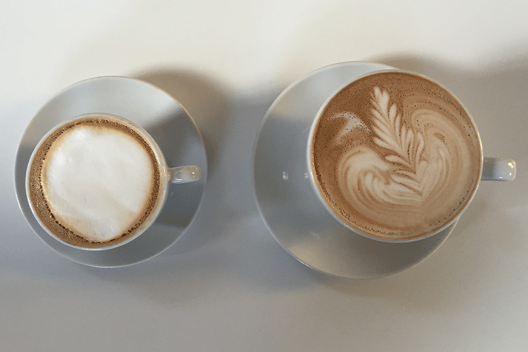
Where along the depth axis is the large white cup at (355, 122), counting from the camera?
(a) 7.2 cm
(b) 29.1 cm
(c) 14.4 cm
b

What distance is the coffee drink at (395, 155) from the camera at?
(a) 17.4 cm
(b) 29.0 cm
b

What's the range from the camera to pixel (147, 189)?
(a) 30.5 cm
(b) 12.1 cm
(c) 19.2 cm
a

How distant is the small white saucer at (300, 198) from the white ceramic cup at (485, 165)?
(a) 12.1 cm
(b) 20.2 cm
a

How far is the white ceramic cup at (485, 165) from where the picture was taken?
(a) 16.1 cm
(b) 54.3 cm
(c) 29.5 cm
c

